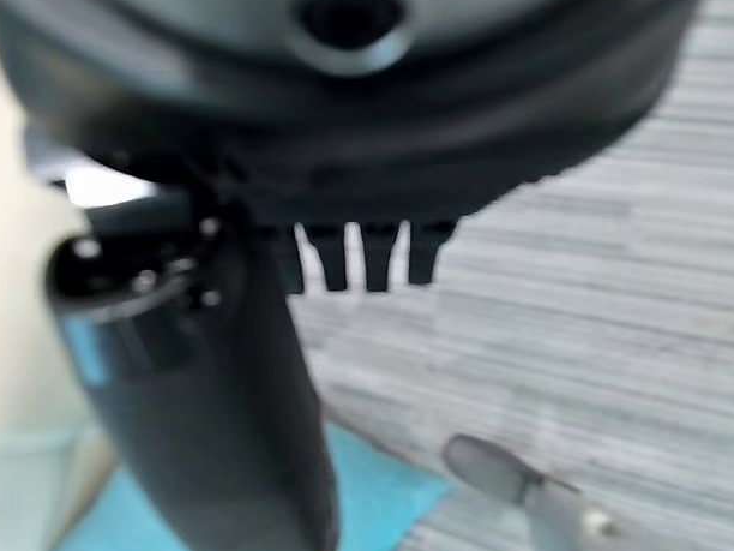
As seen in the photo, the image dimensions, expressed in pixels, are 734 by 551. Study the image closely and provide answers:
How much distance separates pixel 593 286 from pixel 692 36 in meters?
0.474

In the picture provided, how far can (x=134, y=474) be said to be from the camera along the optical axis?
7.2 cm

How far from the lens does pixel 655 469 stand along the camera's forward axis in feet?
1.527

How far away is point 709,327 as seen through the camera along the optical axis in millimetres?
500

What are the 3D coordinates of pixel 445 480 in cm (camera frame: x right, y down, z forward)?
(11.6, 30.3, 52.1)

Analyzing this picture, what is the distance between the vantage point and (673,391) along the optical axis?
48.8 cm

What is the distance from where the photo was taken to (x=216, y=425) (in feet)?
0.219

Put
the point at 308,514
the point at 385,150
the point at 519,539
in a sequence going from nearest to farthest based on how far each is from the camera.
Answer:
the point at 385,150 < the point at 308,514 < the point at 519,539

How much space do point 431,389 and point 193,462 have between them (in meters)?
0.538

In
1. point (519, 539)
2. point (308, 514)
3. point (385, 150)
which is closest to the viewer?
point (385, 150)

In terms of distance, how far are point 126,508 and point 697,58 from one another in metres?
1.084

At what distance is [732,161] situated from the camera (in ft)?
1.812

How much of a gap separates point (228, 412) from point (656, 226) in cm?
68.5

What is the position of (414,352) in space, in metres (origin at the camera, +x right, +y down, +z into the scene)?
(0.079, 0.128, 0.595)

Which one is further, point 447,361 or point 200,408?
point 447,361

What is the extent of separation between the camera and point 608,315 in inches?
21.12

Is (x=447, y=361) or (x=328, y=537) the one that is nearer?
(x=328, y=537)

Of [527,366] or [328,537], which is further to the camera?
[527,366]

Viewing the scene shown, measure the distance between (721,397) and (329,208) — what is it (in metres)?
0.653

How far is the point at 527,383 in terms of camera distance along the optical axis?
53.6cm

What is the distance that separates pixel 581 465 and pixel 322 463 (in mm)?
544

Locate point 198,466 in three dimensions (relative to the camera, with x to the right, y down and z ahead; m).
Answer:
(-0.033, 0.038, 0.070)

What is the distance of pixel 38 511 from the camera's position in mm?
403
